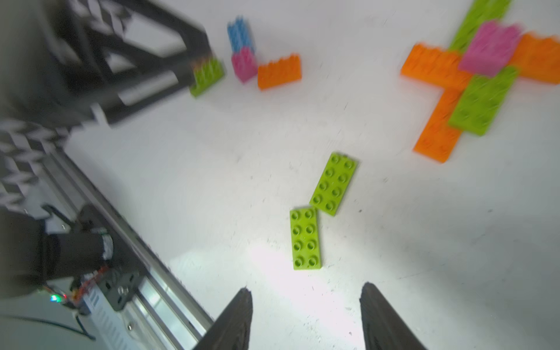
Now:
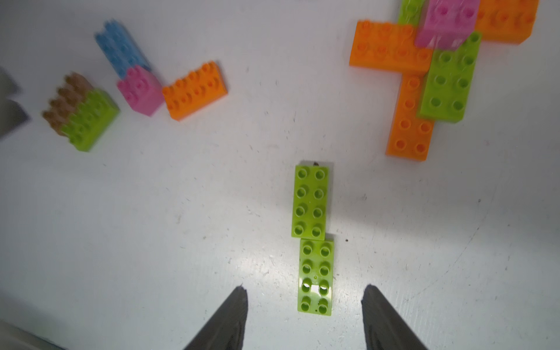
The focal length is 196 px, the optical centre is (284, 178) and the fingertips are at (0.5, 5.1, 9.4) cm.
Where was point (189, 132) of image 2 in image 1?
[266, 100]
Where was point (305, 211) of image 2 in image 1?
[326, 187]
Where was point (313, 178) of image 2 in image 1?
[341, 165]
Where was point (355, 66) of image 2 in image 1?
[404, 75]
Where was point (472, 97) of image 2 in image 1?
[500, 117]
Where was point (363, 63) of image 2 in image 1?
[411, 74]
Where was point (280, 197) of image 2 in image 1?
[316, 162]
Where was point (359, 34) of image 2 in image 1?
[413, 53]
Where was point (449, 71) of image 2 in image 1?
[482, 92]
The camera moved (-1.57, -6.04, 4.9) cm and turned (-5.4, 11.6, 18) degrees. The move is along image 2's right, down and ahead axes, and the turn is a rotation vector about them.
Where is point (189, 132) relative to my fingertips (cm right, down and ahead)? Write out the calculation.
Match in image 1: (266, 100)
Lens distortion: small, but non-square pixels can throw off triangulation
Estimated depth ≈ 20.1 cm
Right of the camera ≈ -9.8 cm
Down from the camera ≈ -4.4 cm
Offset = (right, down, depth) − fingertips = (-9.8, -4.4, 20.1) − (0.5, 5.1, 9.4) = (-10.3, -9.5, 10.7) cm
Between the fingers? no
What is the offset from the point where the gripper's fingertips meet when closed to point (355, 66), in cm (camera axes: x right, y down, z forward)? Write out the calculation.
Match in image 1: (404, 75)
Lens distortion: small, but non-square pixels can throw off triangulation
Estimated depth ≈ 17.2 cm
Right of the camera ≈ 6.1 cm
Down from the camera ≈ -9.2 cm
Offset = (right, down, depth) − fingertips = (6.1, -9.2, 17.2) − (0.5, 5.1, 9.4) = (5.6, -14.3, 7.8) cm
Between the fingers? no
